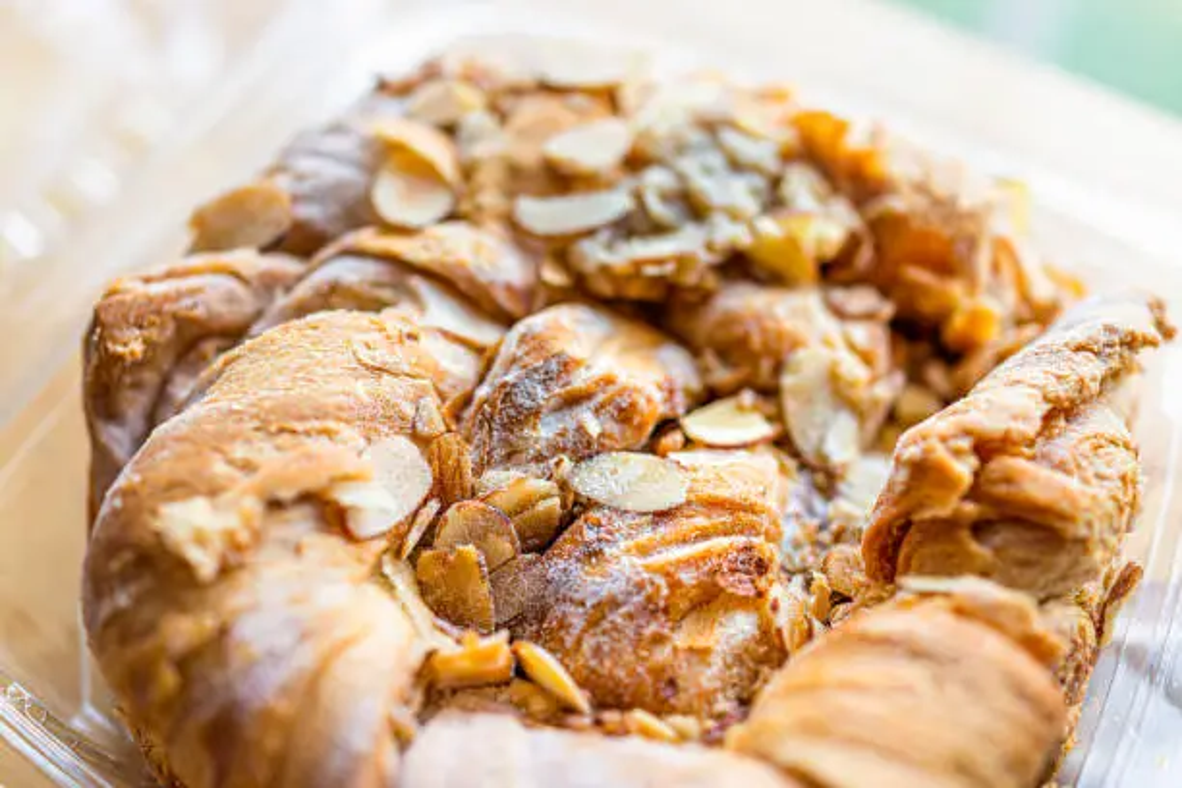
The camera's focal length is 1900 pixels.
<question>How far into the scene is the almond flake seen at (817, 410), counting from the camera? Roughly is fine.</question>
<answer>about 30 cm</answer>
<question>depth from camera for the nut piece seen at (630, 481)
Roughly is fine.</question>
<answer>about 27 cm</answer>
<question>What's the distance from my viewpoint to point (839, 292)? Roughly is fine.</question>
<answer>about 32 cm</answer>
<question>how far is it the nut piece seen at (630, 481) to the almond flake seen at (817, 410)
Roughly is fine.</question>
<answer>about 4 cm</answer>
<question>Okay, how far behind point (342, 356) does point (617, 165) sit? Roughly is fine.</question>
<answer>about 5 cm</answer>
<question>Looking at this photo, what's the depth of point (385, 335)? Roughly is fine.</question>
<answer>about 28 cm</answer>
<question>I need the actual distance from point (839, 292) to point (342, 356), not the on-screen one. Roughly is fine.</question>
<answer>about 9 cm</answer>
